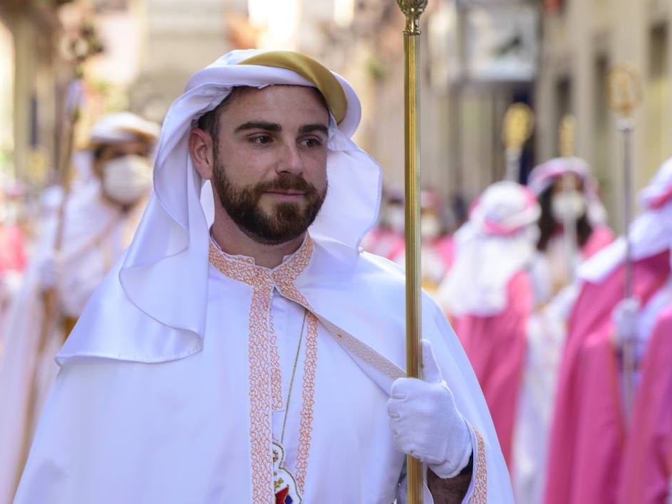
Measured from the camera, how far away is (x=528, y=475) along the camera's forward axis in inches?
621

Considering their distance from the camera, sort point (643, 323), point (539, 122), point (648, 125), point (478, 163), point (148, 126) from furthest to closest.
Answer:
point (478, 163) → point (539, 122) → point (648, 125) → point (148, 126) → point (643, 323)

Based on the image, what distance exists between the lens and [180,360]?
570 cm

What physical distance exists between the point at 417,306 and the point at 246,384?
0.46 meters

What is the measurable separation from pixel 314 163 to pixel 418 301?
477mm

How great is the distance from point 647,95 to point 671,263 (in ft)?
47.0

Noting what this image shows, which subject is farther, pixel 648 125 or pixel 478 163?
pixel 478 163

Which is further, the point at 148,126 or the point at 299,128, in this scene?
the point at 148,126

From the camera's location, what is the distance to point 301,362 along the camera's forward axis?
588 cm

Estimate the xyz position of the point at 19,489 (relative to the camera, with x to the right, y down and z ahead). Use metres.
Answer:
(-0.70, 0.53, 5.76)

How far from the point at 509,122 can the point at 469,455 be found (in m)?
14.1

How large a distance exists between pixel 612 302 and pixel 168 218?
6236mm

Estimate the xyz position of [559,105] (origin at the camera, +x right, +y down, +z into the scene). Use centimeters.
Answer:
(302, -198, 3516)

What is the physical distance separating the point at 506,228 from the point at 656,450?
700 cm

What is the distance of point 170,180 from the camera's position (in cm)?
608

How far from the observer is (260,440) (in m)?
5.65

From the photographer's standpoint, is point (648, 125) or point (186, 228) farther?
point (648, 125)

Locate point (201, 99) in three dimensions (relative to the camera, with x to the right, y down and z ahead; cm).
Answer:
(-31, -35, 599)

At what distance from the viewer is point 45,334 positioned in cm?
1284

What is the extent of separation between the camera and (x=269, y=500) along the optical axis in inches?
220

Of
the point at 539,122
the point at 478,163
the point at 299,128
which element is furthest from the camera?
the point at 478,163

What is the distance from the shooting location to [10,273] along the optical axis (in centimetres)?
1919

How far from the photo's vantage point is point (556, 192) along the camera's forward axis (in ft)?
60.5
